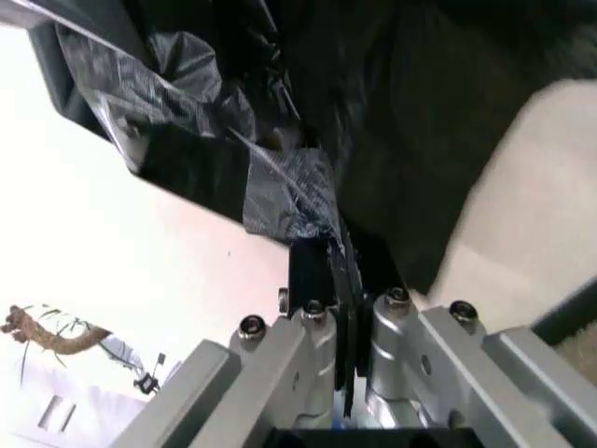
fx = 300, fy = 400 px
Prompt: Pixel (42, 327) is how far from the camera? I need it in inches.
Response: 35.6 inches, roughly.

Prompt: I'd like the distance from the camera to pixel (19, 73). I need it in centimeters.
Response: Maybe 32.3 centimeters.

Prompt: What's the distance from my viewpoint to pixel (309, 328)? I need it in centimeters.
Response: Depth: 9.1 centimeters.

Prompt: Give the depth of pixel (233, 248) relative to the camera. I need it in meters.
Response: It's about 0.428 meters away.

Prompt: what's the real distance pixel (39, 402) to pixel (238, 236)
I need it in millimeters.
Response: 1004 millimeters or so.

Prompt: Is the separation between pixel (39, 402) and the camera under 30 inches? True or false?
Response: false

